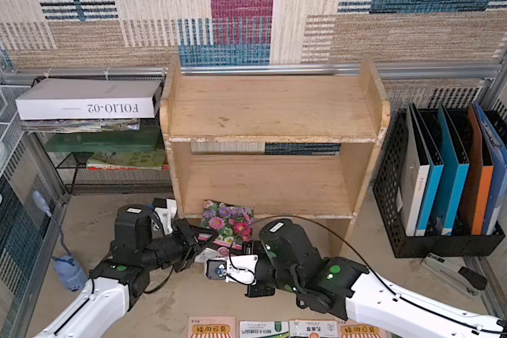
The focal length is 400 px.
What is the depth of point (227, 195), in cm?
92.1
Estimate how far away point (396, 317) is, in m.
0.512
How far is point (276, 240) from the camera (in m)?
0.594
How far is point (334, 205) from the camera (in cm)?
90.5
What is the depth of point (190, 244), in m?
0.730
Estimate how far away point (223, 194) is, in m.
0.923
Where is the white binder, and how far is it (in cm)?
(415, 179), 86.6 cm
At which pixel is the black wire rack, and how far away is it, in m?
(127, 154), 1.039 m
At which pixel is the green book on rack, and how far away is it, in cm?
(107, 147), 95.3 cm
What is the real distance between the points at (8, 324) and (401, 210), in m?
1.045
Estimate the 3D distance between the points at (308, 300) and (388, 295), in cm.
11.3
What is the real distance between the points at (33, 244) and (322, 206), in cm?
80.7
